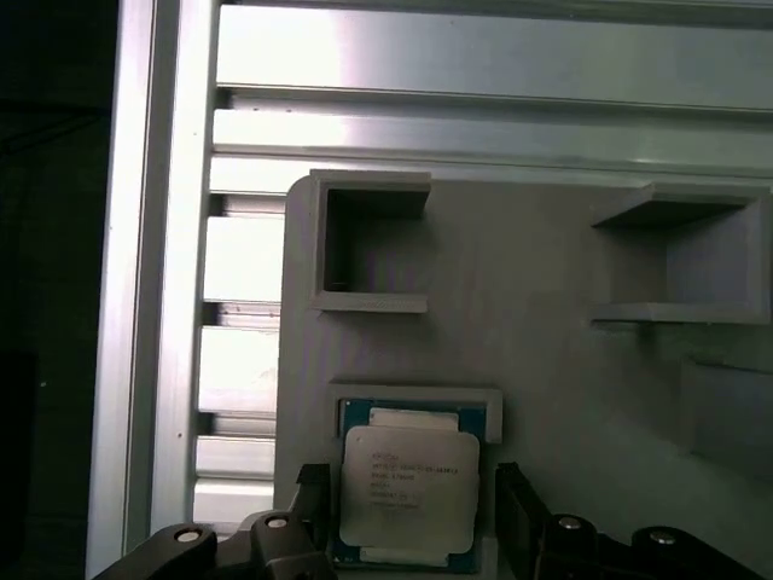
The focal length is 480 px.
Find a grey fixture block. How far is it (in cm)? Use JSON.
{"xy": [689, 250], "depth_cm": 15.5}
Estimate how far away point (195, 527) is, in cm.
10.6
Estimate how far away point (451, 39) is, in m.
0.178
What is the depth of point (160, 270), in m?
0.176
